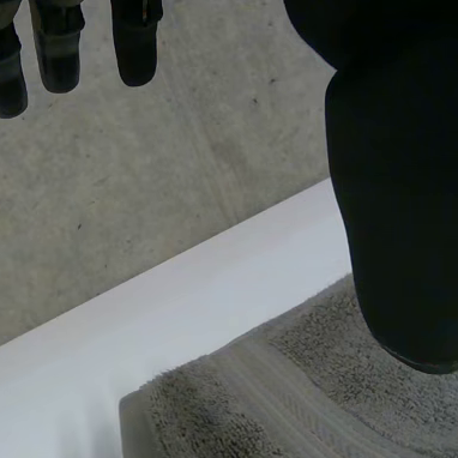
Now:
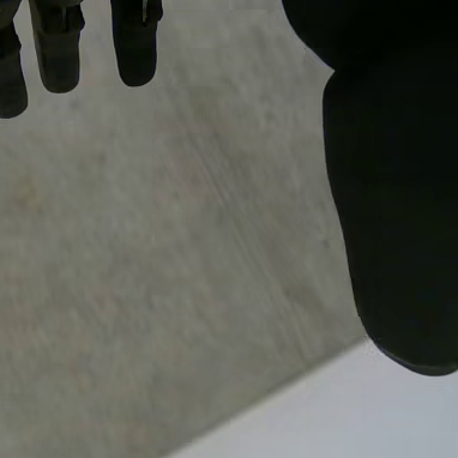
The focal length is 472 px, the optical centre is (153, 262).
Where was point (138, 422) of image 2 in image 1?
[61, 267]
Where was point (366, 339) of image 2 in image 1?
[285, 199]
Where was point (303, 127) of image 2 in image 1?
out of view
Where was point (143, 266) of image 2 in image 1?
[69, 111]
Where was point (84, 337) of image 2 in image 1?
[7, 181]
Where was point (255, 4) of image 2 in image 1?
out of view
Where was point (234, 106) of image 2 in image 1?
out of view
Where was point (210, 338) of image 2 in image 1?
[135, 189]
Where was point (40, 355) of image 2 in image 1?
out of view
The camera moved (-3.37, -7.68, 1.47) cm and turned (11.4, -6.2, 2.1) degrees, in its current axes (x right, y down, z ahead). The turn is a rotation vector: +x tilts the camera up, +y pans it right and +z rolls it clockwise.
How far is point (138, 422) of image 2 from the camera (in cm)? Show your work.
Same point in image 1: (61, 267)
Lens distortion: small
Corrected for the turn = (61, 267) rotated by (-11.4, 6.2, -2.1) degrees = (114, 364)
Disparity in y = 364 - 422 = -58 px
Pixels from centre = 364 - 262 = 102 px
Depth = (focal length · move down - pixels from centre · move ahead) / disparity = (472 · (-7.68) - 102 · 1.47) / (-58) = (-3624.96 - 149.94) / (-58) = -3774.9 / (-58) = 65.1 cm
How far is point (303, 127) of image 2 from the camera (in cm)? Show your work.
Same point in image 1: out of view, so can't triangulate
Estimated depth ≈ 68.8 cm
